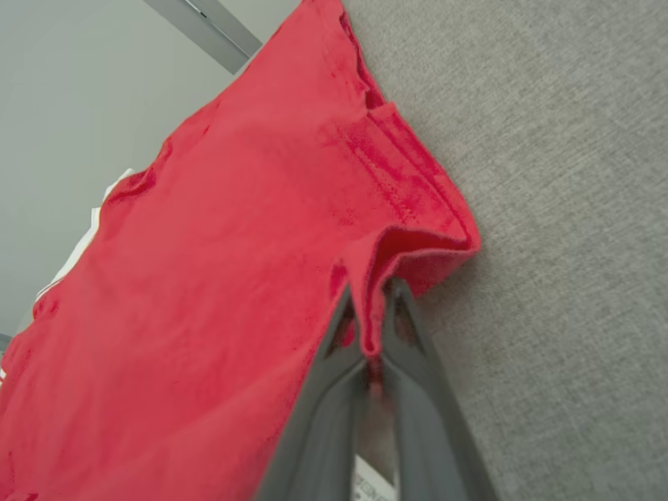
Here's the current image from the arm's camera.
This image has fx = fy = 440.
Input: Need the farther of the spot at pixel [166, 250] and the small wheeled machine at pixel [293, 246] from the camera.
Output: I don't see any small wheeled machine in this image.
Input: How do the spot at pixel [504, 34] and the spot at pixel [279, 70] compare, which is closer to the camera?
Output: the spot at pixel [504, 34]
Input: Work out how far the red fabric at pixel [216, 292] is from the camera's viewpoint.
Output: 21.3 cm
